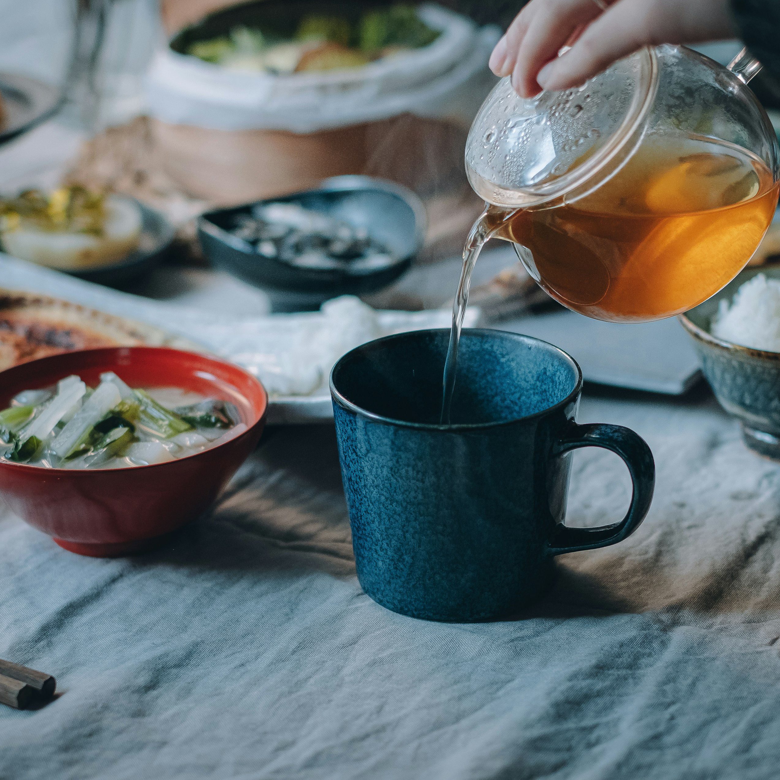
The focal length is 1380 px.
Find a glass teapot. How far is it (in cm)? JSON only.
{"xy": [630, 183], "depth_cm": 47.4}
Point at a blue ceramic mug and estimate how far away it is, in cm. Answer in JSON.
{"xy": [467, 471], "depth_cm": 47.0}
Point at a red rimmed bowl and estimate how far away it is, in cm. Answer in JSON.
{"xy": [112, 491], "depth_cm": 51.2}
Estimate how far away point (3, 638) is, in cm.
50.1
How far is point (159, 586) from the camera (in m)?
0.530
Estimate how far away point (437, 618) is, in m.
0.503
